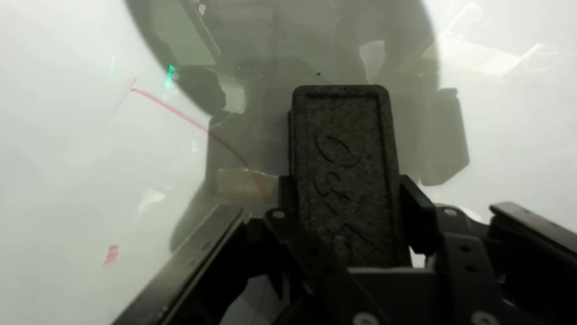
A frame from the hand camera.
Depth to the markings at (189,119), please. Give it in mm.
193
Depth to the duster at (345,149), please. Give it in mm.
166
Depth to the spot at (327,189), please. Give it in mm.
158
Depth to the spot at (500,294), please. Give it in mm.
78
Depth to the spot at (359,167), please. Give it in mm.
163
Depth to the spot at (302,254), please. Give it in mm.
93
